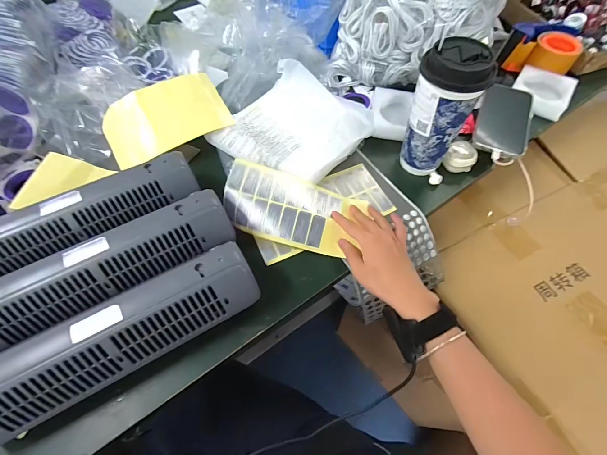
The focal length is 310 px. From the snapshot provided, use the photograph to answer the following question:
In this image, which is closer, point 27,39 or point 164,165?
point 164,165

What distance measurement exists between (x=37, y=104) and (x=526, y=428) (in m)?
0.77

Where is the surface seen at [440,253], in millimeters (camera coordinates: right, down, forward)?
(244, 47, 545)

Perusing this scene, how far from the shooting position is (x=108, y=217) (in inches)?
16.20

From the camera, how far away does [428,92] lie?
1.253 feet

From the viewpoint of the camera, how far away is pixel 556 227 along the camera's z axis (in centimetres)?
54.2

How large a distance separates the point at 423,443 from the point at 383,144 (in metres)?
0.89

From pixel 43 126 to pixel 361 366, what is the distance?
1.00 m

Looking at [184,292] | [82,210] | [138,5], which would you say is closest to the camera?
[184,292]

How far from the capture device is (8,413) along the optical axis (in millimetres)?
292

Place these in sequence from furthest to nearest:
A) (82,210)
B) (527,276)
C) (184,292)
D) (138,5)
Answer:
(138,5)
(527,276)
(82,210)
(184,292)

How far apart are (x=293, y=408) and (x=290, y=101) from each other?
52.4 cm

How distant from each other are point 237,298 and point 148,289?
0.09 metres

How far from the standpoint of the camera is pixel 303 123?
0.51m

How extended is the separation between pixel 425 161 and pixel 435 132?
0.06 m

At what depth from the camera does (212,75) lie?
58.2 cm

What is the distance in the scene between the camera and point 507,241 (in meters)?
0.54

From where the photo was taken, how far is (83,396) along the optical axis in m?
0.32

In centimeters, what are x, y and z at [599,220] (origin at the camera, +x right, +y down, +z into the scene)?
(53.6, -1.3, 54.8)

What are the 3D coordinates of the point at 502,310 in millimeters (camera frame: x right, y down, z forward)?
(321, 134, 491)

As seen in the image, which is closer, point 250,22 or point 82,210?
point 82,210

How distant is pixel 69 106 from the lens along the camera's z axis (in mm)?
513

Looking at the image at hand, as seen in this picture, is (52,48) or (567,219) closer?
(567,219)
